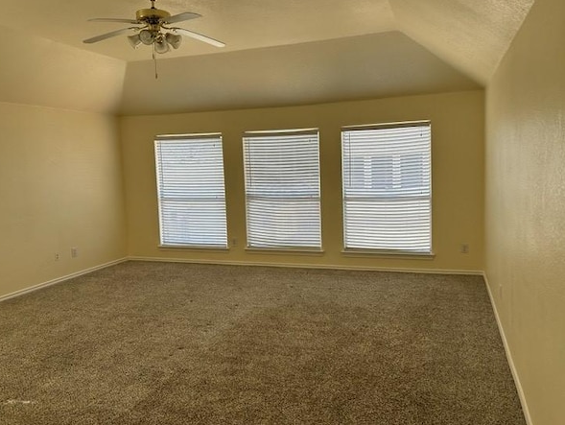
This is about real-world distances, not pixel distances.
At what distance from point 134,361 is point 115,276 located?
2.84m

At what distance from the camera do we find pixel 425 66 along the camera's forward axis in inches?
186

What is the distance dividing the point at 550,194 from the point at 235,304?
3.39 m

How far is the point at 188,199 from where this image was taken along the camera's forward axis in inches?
261

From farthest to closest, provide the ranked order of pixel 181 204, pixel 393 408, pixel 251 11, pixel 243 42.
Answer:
pixel 181 204 → pixel 243 42 → pixel 251 11 → pixel 393 408

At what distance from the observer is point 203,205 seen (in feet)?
21.6

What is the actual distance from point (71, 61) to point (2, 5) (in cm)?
167

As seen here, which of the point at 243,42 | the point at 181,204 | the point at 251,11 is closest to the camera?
the point at 251,11

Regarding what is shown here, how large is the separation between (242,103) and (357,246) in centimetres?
253

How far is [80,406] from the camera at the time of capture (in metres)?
2.73

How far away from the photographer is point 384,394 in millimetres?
2686

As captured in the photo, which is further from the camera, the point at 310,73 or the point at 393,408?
the point at 310,73

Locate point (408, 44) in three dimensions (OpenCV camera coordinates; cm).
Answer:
(132, -176, 442)

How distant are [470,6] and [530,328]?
5.93 ft

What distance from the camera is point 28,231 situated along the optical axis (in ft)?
17.5

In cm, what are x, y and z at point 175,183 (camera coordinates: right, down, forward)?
(-168, -45, 670)

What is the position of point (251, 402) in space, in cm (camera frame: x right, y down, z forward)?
(-19, 118, 267)

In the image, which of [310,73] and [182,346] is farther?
[310,73]

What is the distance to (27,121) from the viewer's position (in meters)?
5.29

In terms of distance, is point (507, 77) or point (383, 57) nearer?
point (507, 77)

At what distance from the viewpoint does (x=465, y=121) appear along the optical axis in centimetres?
514

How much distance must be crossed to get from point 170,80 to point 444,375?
4673 mm

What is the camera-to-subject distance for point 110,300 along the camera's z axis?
4849 millimetres
